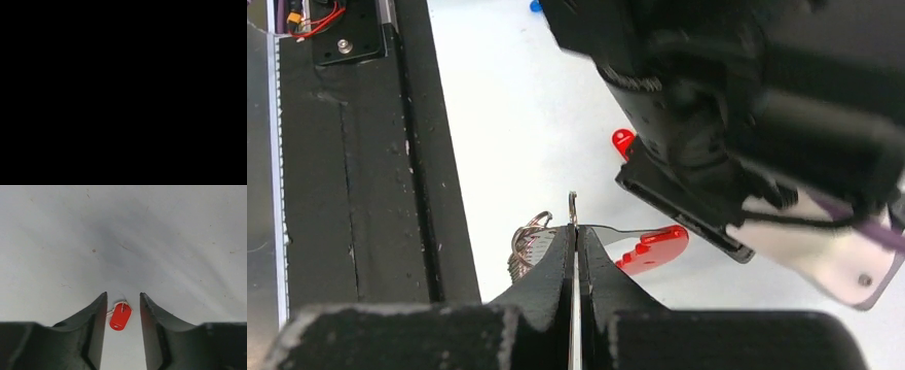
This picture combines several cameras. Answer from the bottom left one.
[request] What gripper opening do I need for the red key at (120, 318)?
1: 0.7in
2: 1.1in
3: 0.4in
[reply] 2
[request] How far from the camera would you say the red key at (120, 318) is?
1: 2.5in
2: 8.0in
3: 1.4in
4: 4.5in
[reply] 2
